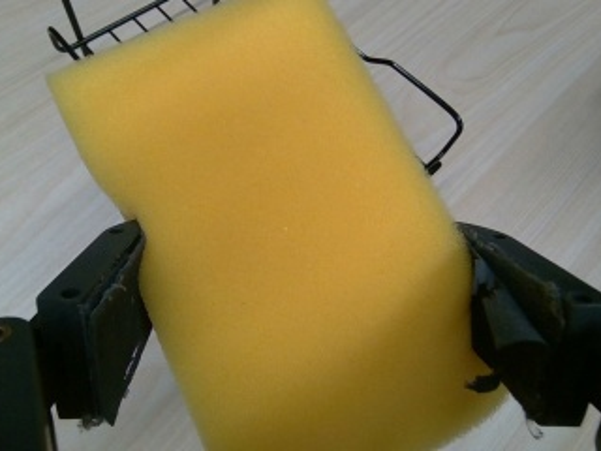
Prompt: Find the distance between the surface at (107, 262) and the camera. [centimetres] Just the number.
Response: 7.6

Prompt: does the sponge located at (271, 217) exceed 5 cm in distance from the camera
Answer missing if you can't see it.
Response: Yes.

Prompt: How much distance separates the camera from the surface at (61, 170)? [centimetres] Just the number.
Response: 23.6

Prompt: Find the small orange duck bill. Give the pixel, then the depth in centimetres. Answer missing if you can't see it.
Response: missing

